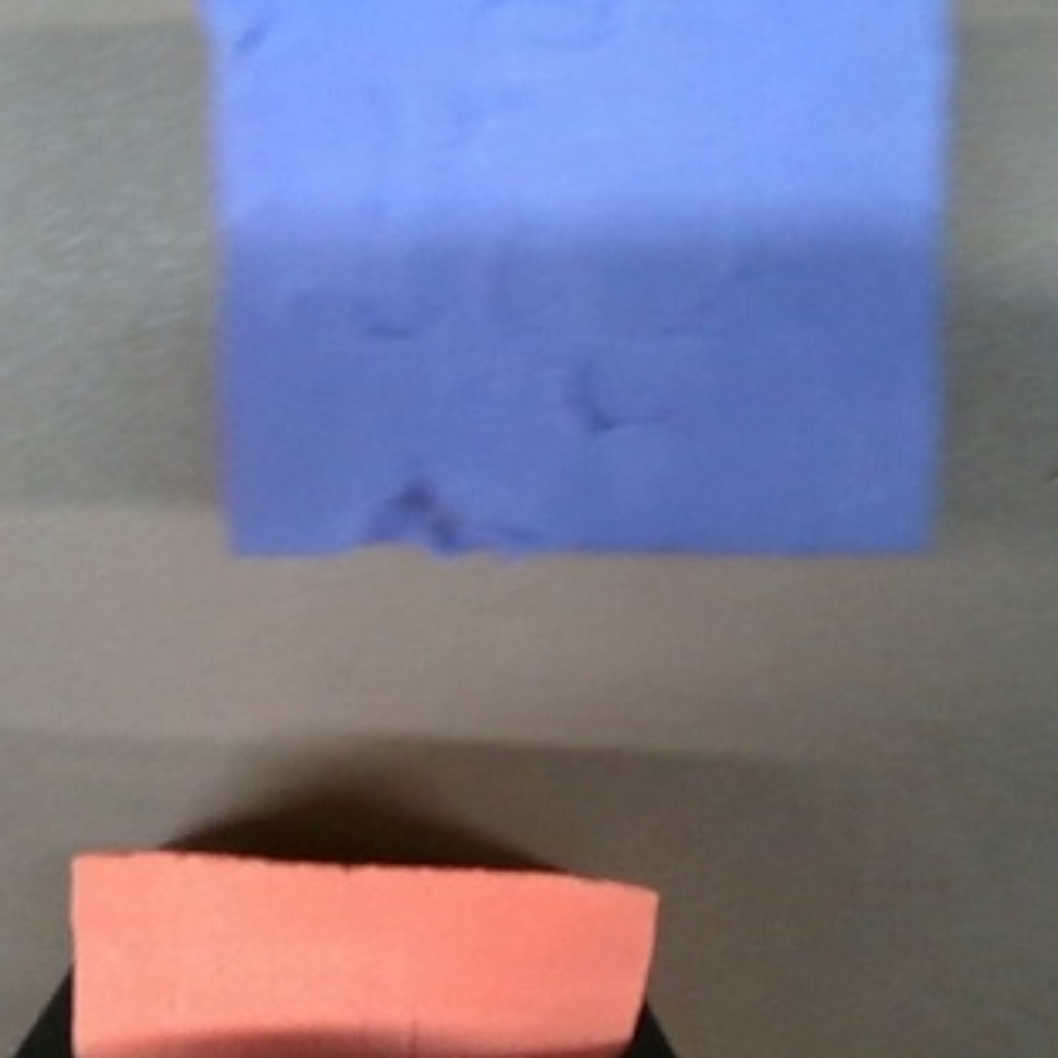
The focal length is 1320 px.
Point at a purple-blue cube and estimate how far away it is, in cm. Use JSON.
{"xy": [584, 181], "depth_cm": 10.9}
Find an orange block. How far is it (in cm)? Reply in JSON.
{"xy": [367, 981], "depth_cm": 13.1}
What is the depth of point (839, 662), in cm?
17.4
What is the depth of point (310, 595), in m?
0.175
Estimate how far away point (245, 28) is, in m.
0.108
